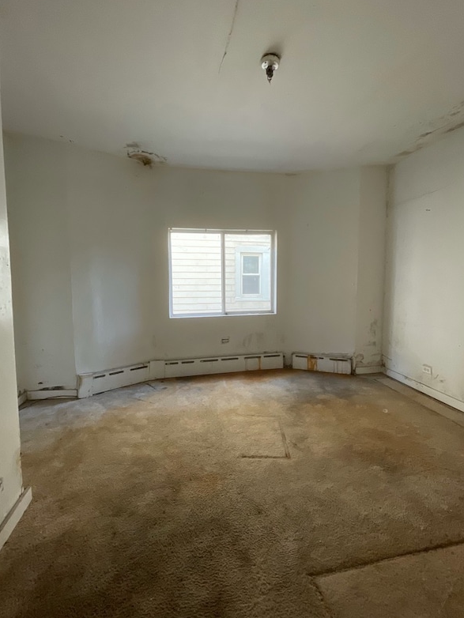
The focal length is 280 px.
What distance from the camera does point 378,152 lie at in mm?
3044

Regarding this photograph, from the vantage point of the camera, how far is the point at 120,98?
2.10m

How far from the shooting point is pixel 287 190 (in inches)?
149

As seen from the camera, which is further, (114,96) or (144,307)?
(144,307)

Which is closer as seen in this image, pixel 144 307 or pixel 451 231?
pixel 451 231

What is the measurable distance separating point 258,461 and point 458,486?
48.5 inches

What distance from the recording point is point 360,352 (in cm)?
371

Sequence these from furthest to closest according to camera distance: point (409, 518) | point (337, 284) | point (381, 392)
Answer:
point (337, 284) → point (381, 392) → point (409, 518)

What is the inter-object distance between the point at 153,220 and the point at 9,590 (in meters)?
3.19

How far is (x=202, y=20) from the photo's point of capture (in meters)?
1.44

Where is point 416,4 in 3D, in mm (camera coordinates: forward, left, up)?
(1319, -901, 1485)

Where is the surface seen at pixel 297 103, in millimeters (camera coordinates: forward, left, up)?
(2129, -507, 1592)

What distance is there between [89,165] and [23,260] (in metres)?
1.20

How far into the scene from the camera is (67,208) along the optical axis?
9.56 feet

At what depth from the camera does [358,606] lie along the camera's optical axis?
111 cm

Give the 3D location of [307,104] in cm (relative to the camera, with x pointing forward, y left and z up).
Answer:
(215, -59, 159)

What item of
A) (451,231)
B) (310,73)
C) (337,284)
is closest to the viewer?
(310,73)

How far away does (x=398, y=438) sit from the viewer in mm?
2252

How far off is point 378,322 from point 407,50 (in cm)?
283

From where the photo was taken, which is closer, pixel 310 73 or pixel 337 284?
pixel 310 73

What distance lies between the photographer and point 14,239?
2.80m

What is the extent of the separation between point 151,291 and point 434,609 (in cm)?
333

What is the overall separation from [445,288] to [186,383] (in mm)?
2969
